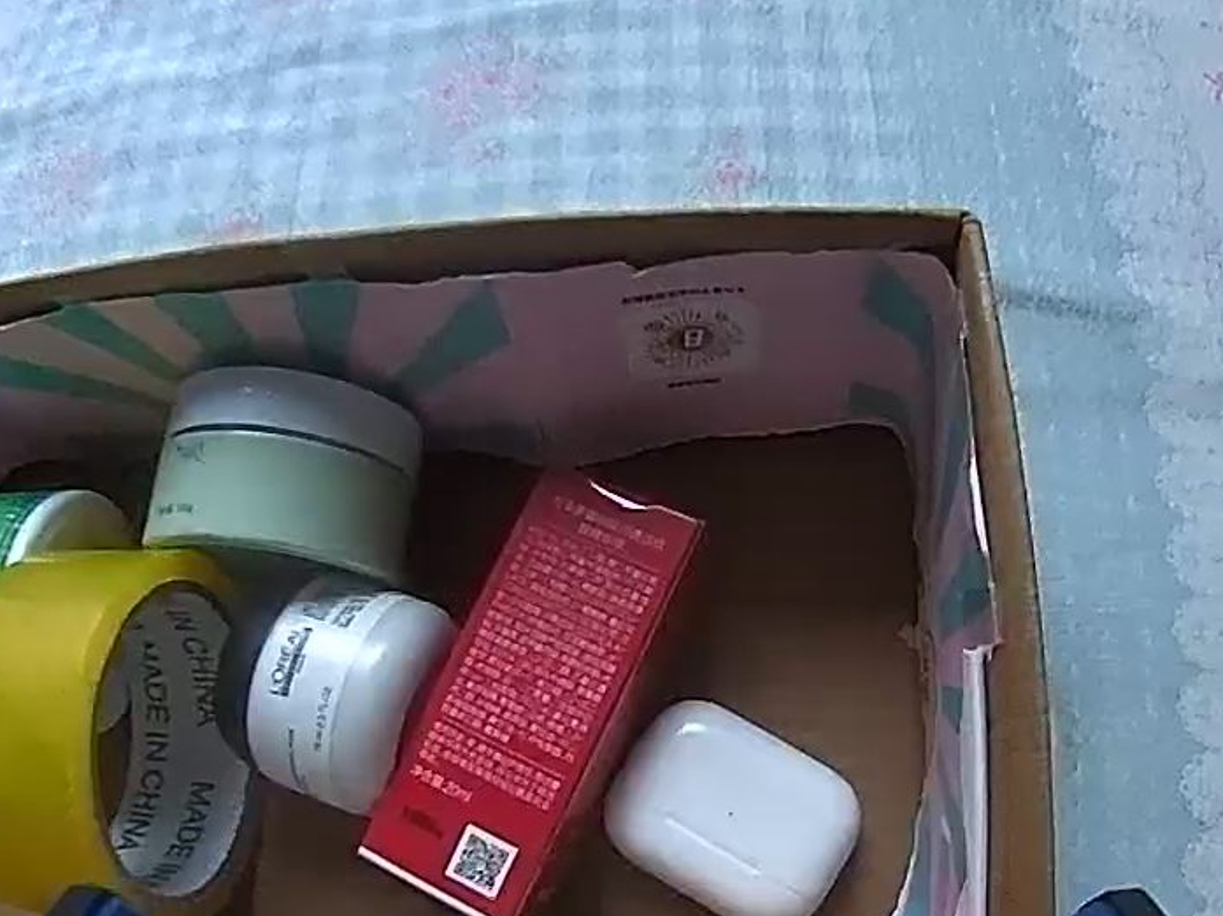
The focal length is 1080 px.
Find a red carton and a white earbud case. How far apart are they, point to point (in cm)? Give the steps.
Red carton: pixel (546, 695), depth ≈ 23.1 cm
White earbud case: pixel (729, 815), depth ≈ 23.8 cm
Offset in the image plane ≈ 4.9 cm
Depth offset = 23.8 - 23.1 = 0.7 cm
Distance = √(offset in the image plane² + depth offset²) = √(4.9² + 0.7²) = 4.9 cm
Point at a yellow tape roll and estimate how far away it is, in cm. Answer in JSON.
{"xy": [39, 730], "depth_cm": 20.0}
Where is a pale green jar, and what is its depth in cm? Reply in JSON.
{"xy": [283, 467], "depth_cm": 23.4}
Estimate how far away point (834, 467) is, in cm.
26.7
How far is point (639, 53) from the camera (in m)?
0.311
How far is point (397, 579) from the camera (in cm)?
25.3
